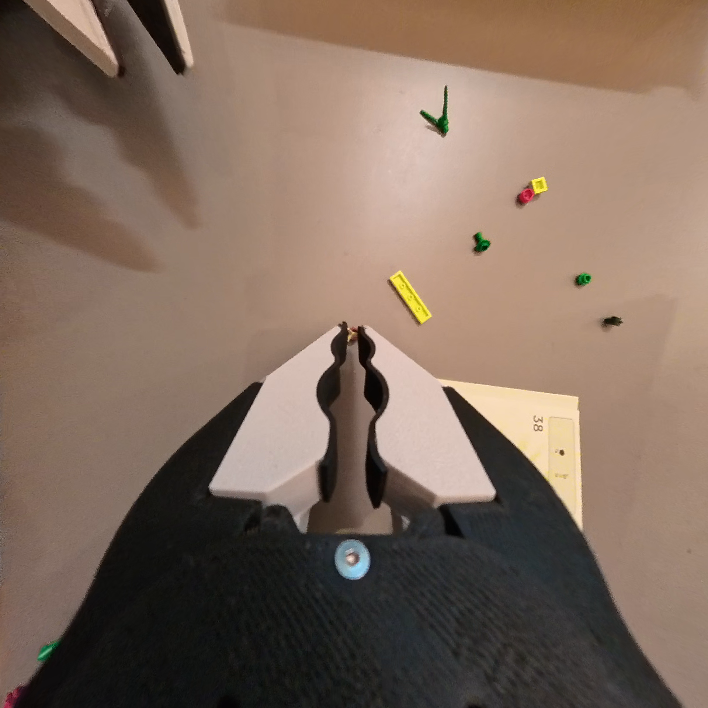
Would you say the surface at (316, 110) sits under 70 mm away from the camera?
No
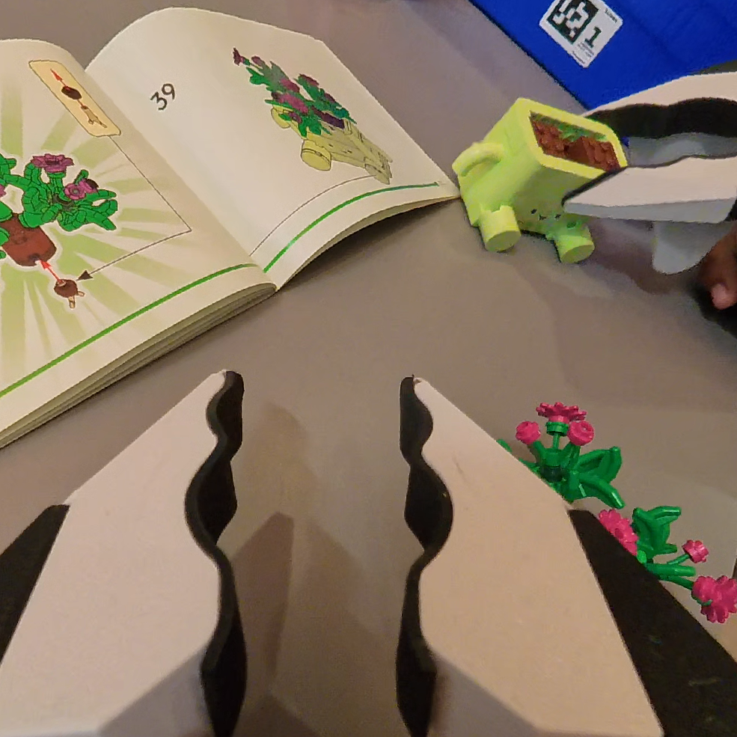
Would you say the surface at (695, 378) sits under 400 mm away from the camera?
Yes
